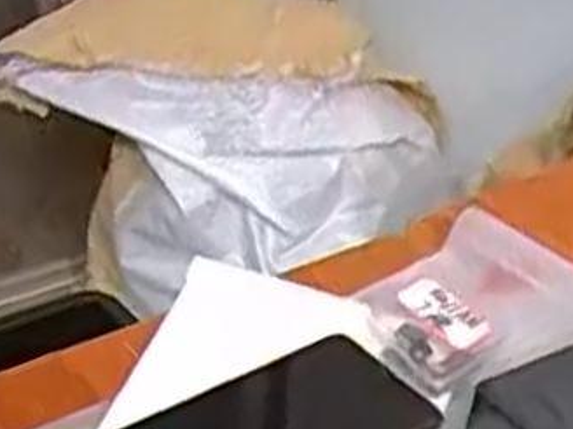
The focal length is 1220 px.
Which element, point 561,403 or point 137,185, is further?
point 137,185

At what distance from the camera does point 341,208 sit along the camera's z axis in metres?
1.250

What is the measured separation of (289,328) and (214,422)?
64 millimetres

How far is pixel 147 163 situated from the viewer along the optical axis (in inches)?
47.94

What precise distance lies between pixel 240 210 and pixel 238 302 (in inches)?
24.01

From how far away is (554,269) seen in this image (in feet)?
2.118

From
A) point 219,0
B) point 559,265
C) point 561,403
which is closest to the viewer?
point 561,403

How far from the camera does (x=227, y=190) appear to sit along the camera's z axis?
119.5 centimetres

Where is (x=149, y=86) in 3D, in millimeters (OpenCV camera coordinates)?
(-138, -128, 1223)

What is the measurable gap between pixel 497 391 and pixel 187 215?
705 mm

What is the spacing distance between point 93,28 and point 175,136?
0.445ft

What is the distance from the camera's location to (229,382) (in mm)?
578

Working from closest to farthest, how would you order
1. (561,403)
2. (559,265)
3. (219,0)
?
1. (561,403)
2. (559,265)
3. (219,0)

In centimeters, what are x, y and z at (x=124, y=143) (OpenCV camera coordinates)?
(-16.9, -7.4, 127.5)

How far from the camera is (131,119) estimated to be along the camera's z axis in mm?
1261

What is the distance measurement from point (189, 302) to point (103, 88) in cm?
65.5

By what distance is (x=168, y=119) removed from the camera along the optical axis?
124.3 centimetres

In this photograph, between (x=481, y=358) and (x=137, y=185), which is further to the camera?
(x=137, y=185)

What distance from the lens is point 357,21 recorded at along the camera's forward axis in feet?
4.442

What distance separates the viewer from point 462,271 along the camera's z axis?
0.666m

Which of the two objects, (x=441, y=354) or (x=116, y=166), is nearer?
(x=441, y=354)

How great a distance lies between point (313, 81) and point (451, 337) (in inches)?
25.30

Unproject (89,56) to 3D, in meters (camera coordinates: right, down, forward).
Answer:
(-0.191, -0.153, 1.188)
